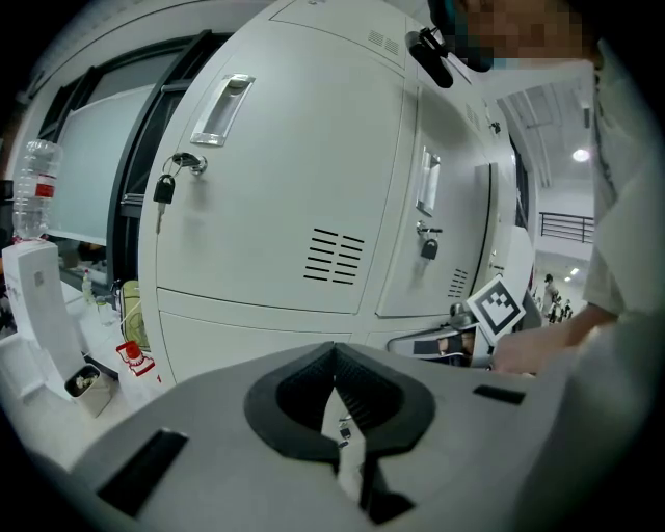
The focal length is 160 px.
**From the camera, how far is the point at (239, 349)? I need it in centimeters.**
17.0

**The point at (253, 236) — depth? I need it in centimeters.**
15.3

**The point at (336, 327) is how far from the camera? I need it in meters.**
0.207

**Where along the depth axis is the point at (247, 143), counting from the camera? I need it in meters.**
0.130

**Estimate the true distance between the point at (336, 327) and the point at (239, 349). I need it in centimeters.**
13.1

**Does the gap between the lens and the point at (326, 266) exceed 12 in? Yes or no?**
No.

